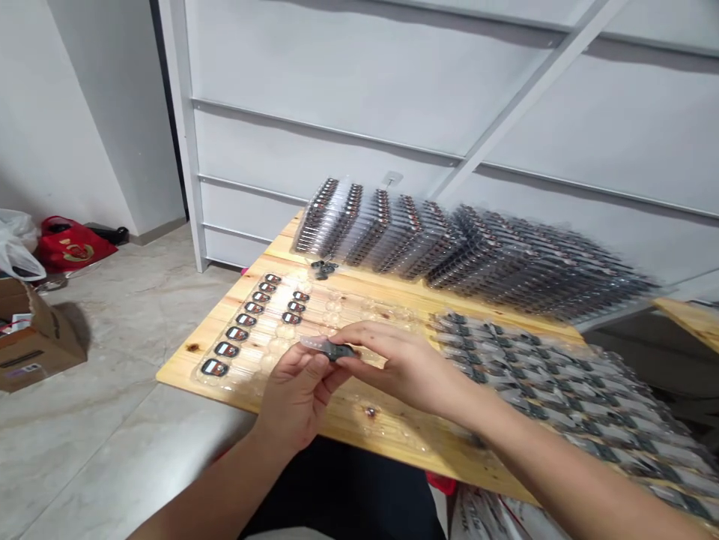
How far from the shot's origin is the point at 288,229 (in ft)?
2.216

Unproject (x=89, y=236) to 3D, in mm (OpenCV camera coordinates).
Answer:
(-1430, -241, 942)

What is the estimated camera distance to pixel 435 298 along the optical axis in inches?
25.87

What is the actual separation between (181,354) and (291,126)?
0.936 metres

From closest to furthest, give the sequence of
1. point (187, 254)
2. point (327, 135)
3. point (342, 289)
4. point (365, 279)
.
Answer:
point (342, 289)
point (365, 279)
point (327, 135)
point (187, 254)

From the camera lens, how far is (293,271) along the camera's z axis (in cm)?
52.5

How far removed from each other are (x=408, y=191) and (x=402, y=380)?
808 millimetres

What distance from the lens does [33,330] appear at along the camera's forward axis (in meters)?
0.460

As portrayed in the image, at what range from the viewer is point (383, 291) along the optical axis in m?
0.594

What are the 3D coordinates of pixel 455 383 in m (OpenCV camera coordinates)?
(0.069, 0.115, 0.212)

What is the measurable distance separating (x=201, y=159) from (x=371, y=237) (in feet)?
2.596

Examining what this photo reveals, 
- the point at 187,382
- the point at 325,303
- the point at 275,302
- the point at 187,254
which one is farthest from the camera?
the point at 187,254

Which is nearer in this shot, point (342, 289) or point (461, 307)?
point (342, 289)

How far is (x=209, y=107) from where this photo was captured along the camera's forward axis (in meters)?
0.667

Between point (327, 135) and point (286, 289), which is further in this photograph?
point (327, 135)

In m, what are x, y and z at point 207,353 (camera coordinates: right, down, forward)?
(-0.217, 0.164, 0.303)

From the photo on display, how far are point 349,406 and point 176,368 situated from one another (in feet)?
0.822

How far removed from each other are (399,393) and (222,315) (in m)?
0.304

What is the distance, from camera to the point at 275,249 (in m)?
0.586

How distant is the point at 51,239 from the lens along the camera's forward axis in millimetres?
805

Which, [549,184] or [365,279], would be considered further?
[549,184]

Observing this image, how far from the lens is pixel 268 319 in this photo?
39.2cm

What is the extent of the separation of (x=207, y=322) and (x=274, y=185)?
2.585ft
